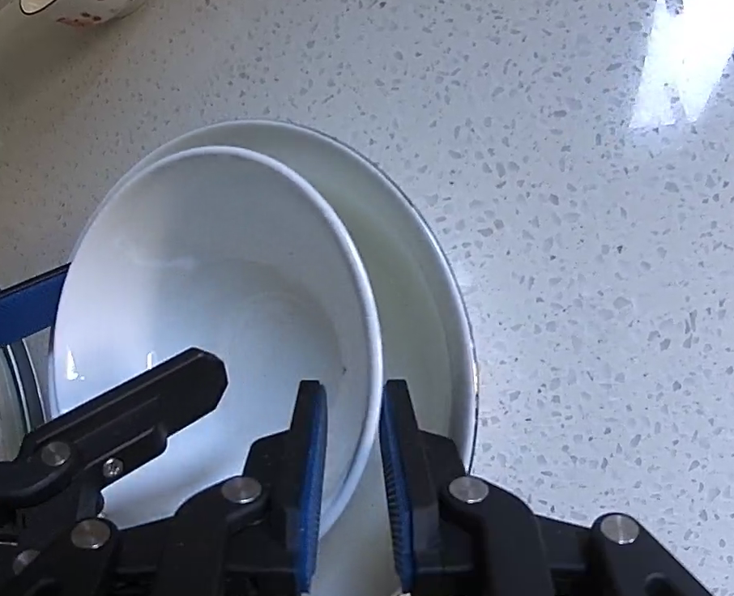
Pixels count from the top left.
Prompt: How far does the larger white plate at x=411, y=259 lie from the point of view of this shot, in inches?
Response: ~5.5 in

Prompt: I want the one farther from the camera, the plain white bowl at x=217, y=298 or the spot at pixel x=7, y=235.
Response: The spot at pixel x=7, y=235

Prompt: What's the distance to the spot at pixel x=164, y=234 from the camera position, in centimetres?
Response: ~15.1 cm

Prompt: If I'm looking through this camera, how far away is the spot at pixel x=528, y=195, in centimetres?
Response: ~14.3 cm

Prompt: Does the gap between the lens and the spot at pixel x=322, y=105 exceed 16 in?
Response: No

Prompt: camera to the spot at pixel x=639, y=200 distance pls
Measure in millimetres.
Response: ~130 mm

